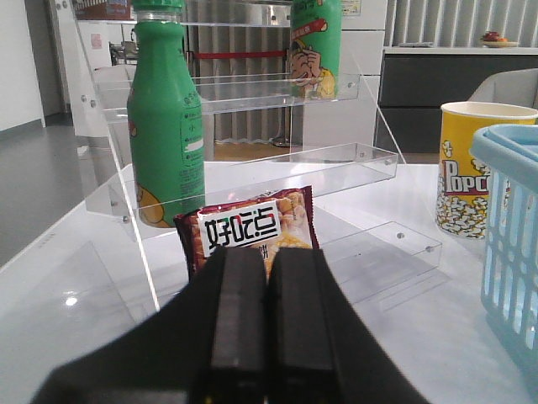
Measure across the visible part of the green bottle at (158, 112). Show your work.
Actual size ≈ 6.3 cm
Edge pixels: (128, 114), (201, 111)
Size in the image = √((201 − 128)² + (114 − 111)²) = 73 px
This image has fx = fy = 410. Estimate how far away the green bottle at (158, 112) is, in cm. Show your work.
Distance from the camera = focal length × actual size ÷ size in the image = 410 × 6.3 ÷ 73 = 35.4 cm
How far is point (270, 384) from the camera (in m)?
0.07
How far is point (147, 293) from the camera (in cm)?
46.4
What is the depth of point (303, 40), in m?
0.52
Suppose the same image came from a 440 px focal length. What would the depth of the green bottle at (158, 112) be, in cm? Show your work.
Distance from the camera = focal length × actual size ÷ size in the image = 440 × 6.3 ÷ 73 = 38.0 cm
